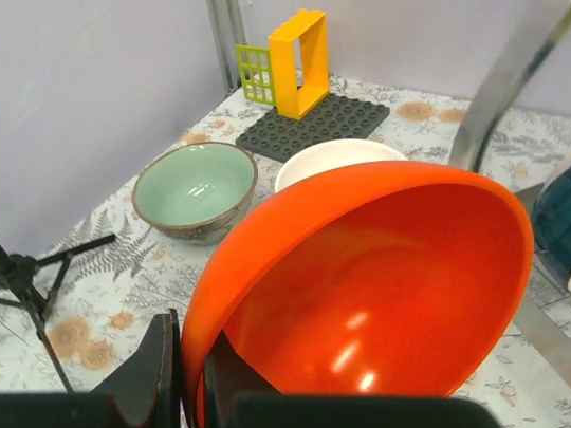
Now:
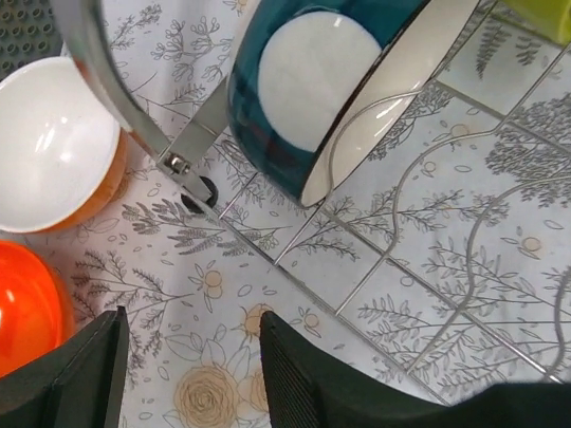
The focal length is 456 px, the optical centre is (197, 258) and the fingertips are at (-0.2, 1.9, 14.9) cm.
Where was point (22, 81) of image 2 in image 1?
[344, 147]
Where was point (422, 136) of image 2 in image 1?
out of view
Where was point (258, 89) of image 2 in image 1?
out of view
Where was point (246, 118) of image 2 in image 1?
[554, 210]
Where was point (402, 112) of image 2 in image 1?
out of view
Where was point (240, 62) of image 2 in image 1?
out of view
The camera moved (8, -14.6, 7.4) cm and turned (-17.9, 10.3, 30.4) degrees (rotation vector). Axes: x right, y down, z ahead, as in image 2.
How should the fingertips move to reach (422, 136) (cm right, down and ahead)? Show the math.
In image 1: out of view, so can't triangulate
Depth by eye ≈ 26.0 cm
Right of the camera = (x - centre x) · depth / focal length = (422 - 197) · 26.0 / 456 = 12.8 cm
Down from the camera = (y - centre y) · depth / focal length = (136 - 258) · 26.0 / 456 = -7.0 cm
From the fingertips = (right, down, depth) - fingertips = (12.8, -7.0, 26.0) - (-0.2, 1.9, 14.9) = (13.0, -8.9, 11.1) cm
Is that point where the fingertips would close? no
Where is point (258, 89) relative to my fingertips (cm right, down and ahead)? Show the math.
In image 1: out of view, so can't triangulate
Depth by eye ≈ 15.6 cm
Right of the camera = (x - centre x) · depth / focal length = (258 - 197) · 15.6 / 456 = 2.1 cm
Down from the camera = (y - centre y) · depth / focal length = (89 - 258) · 15.6 / 456 = -5.8 cm
From the fingertips = (right, down, depth) - fingertips = (2.1, -5.8, 15.6) - (-0.2, 1.9, 14.9) = (2.3, -7.7, 0.7) cm
Is that point where the fingertips would close? no
